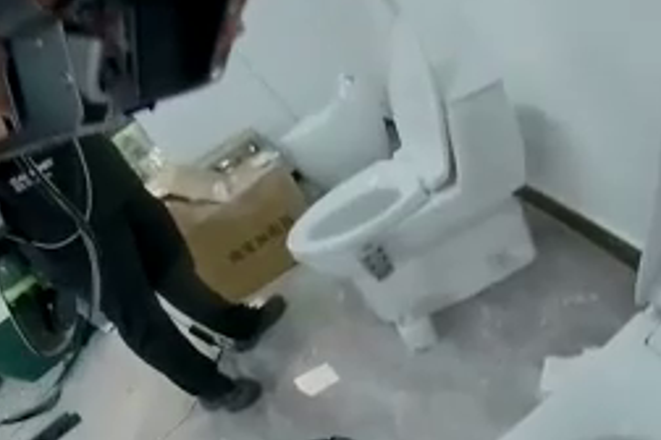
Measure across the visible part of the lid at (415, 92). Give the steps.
Real span ~ 43.7 cm
Endpoints: (406, 23), (428, 189)
Span in pixels = sqrt((428 - 406)**2 + (189 - 23)**2) = 167 px
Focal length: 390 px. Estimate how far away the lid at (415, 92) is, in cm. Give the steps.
Depth = focal length * real span / span in pixels = 390 * 43.7 / 167 = 102.1 cm
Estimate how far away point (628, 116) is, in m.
0.727
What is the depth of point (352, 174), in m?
2.238
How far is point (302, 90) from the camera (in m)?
2.504
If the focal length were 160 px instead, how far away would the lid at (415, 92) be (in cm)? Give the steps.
Depth = focal length * real span / span in pixels = 160 * 43.7 / 167 = 41.9 cm
